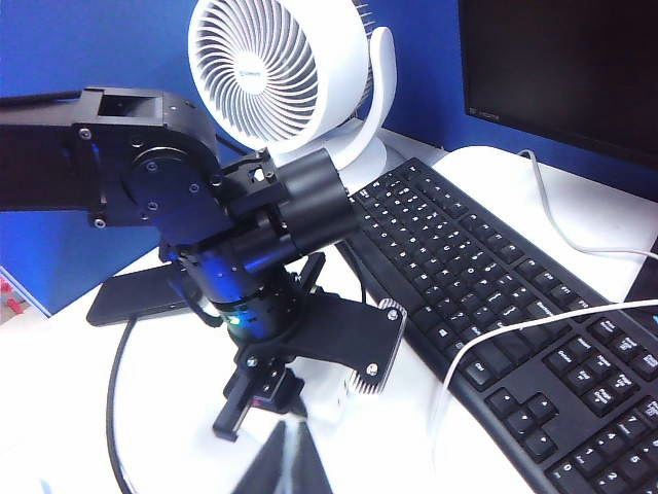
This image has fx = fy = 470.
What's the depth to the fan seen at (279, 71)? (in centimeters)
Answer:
51.8 centimeters.
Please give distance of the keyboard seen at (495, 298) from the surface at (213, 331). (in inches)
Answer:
11.7 inches.
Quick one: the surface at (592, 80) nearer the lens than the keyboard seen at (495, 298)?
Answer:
Yes.
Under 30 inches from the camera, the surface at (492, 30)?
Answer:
Yes.
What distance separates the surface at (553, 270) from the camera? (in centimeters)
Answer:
42.2 centimeters.
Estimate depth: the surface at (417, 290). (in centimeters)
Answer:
45.7 centimeters.
